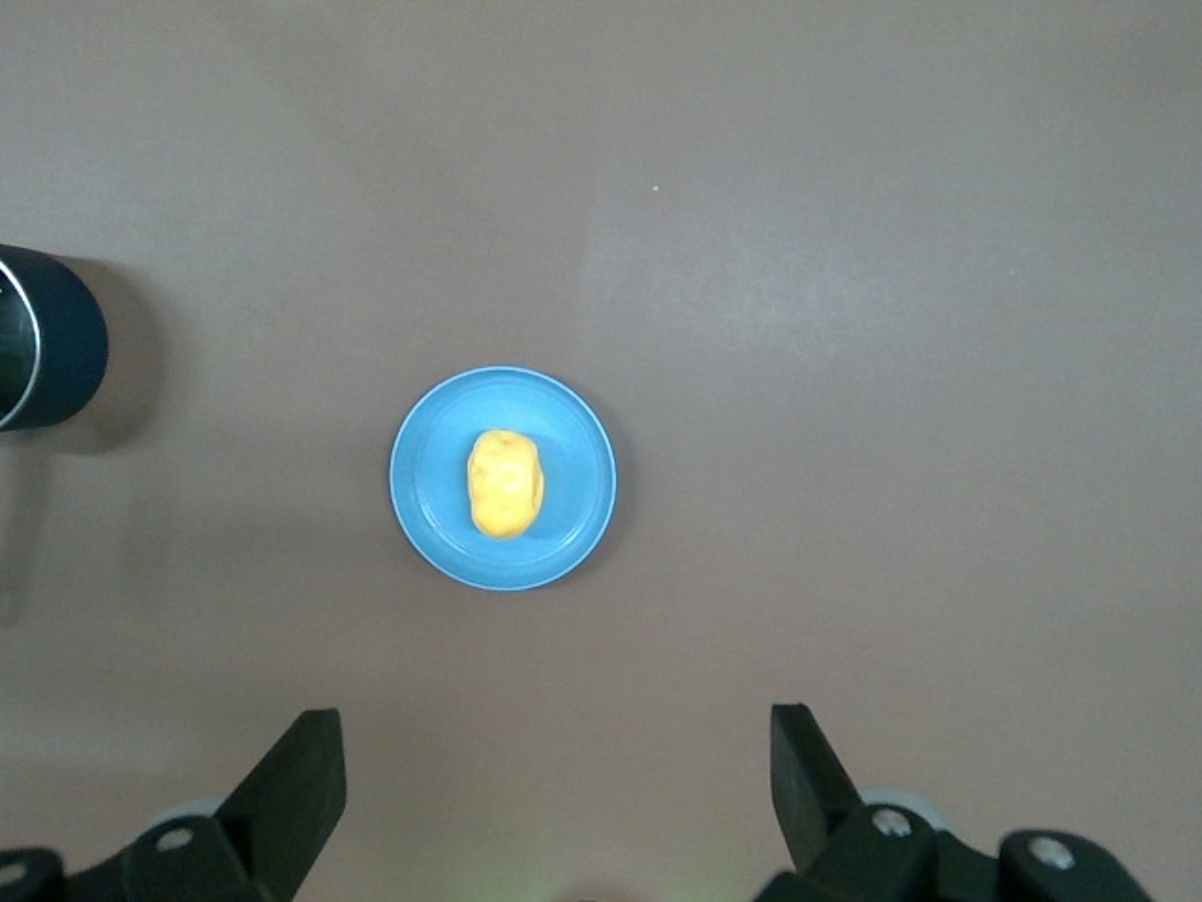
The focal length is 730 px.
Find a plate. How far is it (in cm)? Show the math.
Position in the image: (528, 403)
Endpoints: (391, 478), (615, 478)
Size in the image = 615 − 391 = 224 px
Physical size ≈ 19.7 cm
Depth = focal length × physical size ÷ size in the image = 730 × 19.7 ÷ 224 = 64.2 cm
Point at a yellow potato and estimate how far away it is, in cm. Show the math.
Position in the image: (502, 465)
Endpoints: (506, 431), (506, 538)
Size in the image = 538 − 431 = 107 px
Physical size ≈ 9.0 cm
Depth = focal length × physical size ÷ size in the image = 730 × 9.0 ÷ 107 = 61.4 cm
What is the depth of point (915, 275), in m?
0.623
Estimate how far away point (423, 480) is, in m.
0.647
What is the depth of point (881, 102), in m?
0.605
